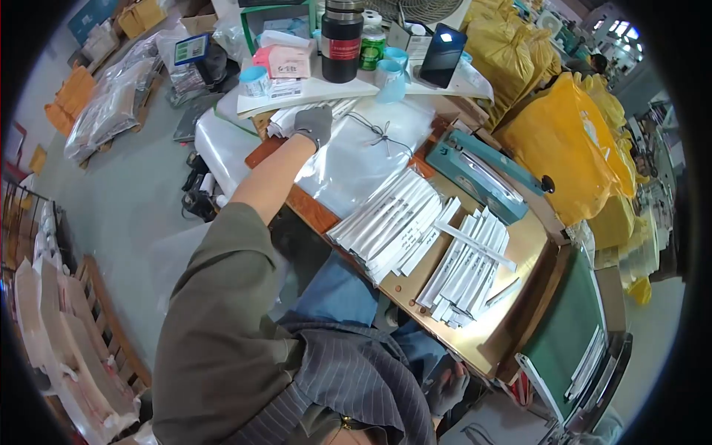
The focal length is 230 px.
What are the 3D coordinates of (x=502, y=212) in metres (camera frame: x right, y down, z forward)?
(0.413, -0.032, 0.491)

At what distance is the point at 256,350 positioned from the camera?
0.148 metres

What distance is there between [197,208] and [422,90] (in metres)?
0.783

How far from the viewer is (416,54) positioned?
1.548 ft

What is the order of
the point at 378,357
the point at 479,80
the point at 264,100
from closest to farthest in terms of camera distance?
1. the point at 378,357
2. the point at 264,100
3. the point at 479,80

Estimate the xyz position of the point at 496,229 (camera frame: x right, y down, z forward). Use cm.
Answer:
(36.8, 1.0, 46.1)

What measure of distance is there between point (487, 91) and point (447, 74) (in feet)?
0.567

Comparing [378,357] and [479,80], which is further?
[479,80]

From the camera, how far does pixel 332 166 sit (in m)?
0.513

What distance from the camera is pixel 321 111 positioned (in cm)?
44.2

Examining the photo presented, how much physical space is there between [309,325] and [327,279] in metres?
0.118

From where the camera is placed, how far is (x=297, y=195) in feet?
1.661

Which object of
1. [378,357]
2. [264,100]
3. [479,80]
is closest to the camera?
[378,357]

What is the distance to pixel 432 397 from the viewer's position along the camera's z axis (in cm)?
36.1

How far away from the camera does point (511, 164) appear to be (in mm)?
394

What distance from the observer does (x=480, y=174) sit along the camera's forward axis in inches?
18.38

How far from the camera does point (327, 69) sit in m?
0.418

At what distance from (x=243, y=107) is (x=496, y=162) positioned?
57.9 centimetres

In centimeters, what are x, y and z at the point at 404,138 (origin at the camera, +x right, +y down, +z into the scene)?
(14.5, -21.0, 51.3)

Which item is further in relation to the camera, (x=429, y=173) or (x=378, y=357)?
(x=429, y=173)

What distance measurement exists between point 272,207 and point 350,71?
356 mm

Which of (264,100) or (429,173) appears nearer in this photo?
(264,100)

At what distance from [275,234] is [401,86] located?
0.816m
